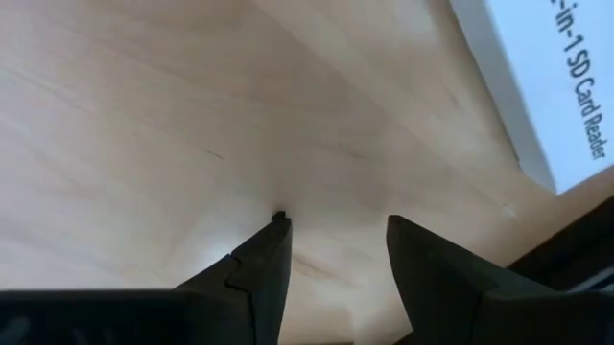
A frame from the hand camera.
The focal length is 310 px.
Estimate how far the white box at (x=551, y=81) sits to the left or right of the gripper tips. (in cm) Approximately 5.2 centimetres right.
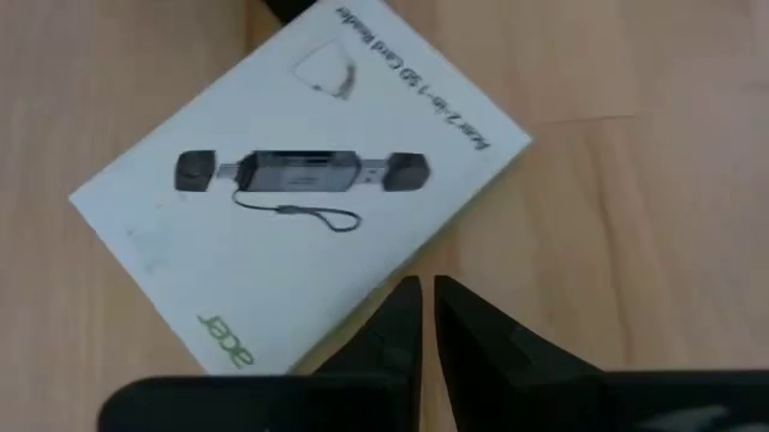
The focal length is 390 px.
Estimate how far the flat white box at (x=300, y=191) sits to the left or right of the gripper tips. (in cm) Approximately 3.6 centimetres left.
